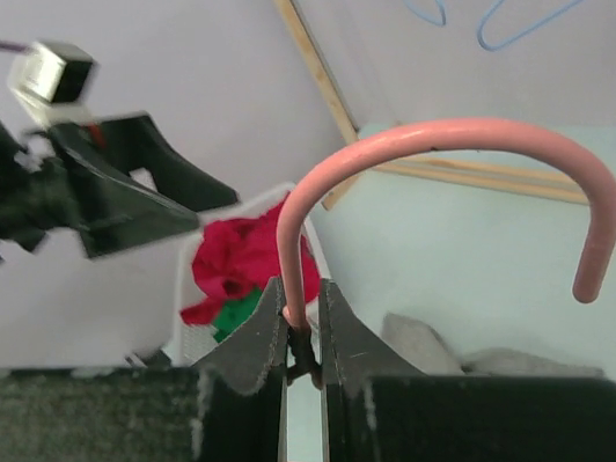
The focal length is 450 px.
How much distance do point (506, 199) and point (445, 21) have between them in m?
0.321

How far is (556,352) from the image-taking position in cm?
51.1

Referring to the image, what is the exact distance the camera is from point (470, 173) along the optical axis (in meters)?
0.768

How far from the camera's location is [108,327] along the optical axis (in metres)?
0.884

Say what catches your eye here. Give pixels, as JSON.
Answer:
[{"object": "hanger", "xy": [445, 131]}]

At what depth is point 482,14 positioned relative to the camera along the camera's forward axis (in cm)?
72.2

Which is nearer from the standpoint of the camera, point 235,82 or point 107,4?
point 107,4

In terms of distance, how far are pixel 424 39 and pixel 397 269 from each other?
42.9 cm

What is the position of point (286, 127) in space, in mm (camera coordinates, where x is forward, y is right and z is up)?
(1034, -49, 235)

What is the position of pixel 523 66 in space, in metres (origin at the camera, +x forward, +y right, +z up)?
(0.744, 0.358, 0.272)

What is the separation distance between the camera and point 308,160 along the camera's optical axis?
3.584ft

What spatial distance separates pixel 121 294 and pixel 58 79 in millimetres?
625

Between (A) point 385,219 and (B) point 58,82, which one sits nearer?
(B) point 58,82

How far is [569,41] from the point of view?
66.6cm

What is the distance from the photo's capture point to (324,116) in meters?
1.092

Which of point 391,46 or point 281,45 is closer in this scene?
point 391,46

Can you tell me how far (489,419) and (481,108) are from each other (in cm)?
92.6

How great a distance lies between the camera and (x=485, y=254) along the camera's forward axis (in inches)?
25.96
